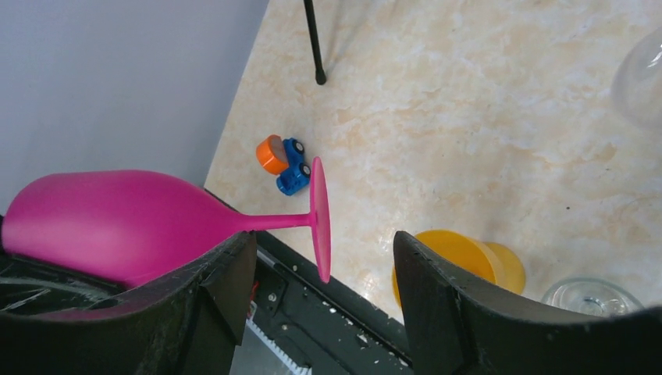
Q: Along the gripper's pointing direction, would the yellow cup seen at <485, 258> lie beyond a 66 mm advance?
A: No.
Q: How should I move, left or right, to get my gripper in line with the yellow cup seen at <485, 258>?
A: right
